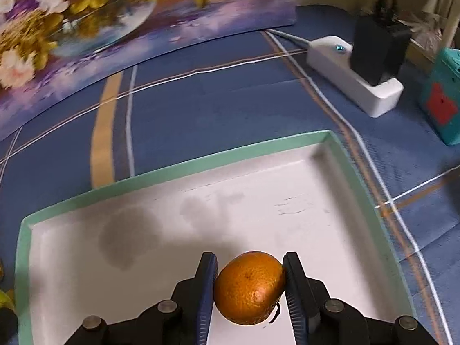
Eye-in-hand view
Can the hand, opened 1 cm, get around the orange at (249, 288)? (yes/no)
No
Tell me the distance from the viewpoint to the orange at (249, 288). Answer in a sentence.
The depth is 9.7 cm.
